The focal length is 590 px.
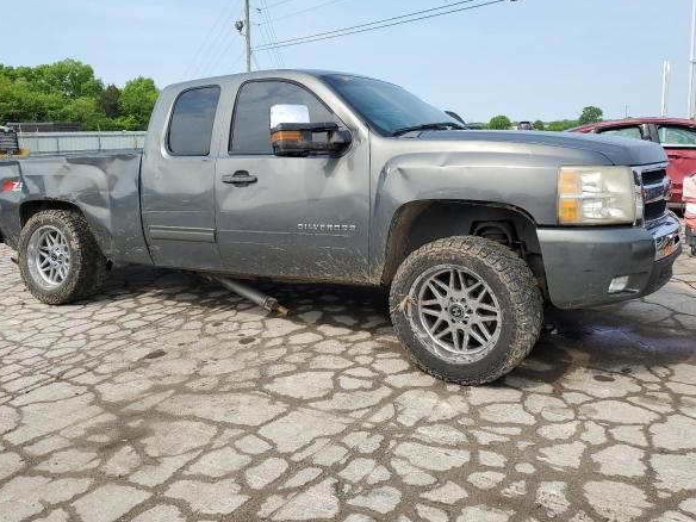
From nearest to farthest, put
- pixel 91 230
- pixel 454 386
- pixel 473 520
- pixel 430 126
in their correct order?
pixel 473 520
pixel 454 386
pixel 430 126
pixel 91 230

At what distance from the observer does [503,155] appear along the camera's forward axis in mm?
3033

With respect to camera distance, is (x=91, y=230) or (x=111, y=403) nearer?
(x=111, y=403)

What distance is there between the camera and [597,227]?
296cm

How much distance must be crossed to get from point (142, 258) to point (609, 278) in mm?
3303

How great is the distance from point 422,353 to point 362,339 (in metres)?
0.80

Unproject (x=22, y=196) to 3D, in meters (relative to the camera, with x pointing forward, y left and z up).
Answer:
(5.11, 2.88, 0.57)

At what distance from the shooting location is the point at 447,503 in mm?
2204

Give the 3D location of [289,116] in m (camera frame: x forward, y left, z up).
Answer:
(3.42, 0.35, 0.85)

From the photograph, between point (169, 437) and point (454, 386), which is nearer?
point (169, 437)

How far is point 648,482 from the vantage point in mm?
2317

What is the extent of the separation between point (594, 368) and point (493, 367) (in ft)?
2.47

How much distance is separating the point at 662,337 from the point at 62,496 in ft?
11.9

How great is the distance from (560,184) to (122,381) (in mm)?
2668

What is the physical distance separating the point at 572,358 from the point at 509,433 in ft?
3.65

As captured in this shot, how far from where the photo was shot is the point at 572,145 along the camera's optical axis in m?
2.99

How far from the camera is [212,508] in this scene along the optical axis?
2.21 m

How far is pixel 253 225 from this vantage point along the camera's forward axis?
3.88 metres

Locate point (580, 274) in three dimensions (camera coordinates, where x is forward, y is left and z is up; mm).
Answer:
(2961, -1164, -68)

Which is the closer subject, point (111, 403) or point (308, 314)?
point (111, 403)

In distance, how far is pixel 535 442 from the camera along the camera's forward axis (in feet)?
8.61

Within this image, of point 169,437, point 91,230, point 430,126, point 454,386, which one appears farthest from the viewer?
point 91,230

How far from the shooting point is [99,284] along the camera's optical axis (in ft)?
16.8
